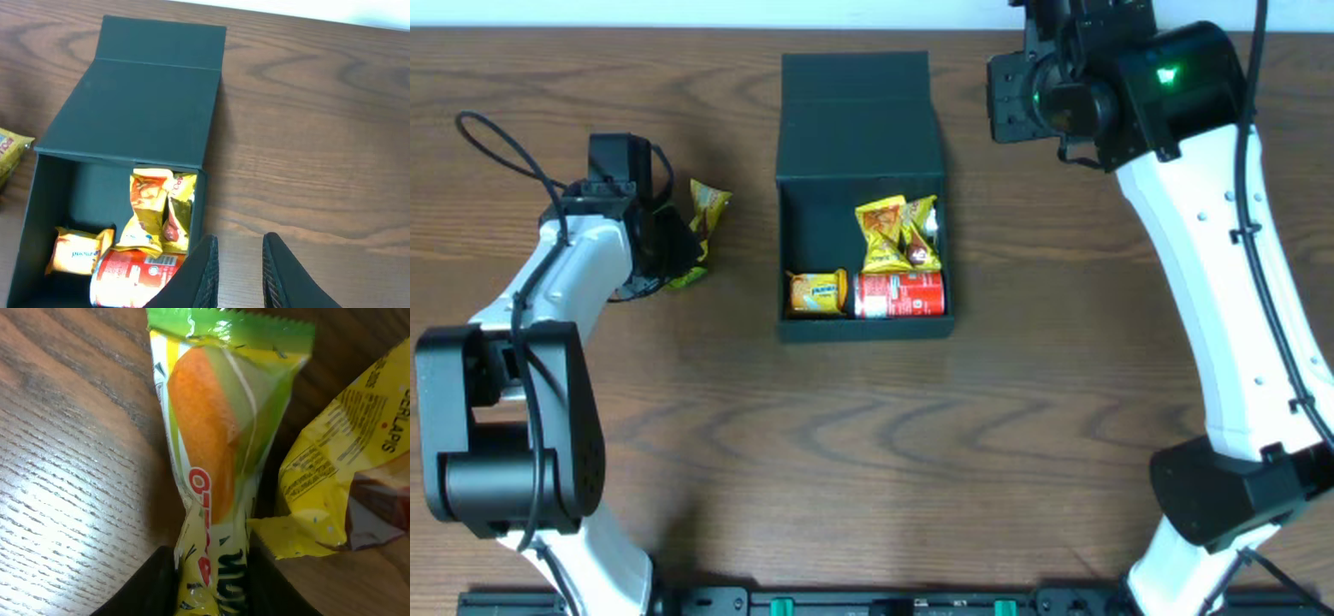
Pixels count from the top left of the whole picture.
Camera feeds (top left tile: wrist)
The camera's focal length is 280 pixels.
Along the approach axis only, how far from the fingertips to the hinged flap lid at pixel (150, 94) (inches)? About 12.5 in along the axis.
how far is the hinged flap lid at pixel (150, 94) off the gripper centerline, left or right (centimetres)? 12.4 cm to the left or so.
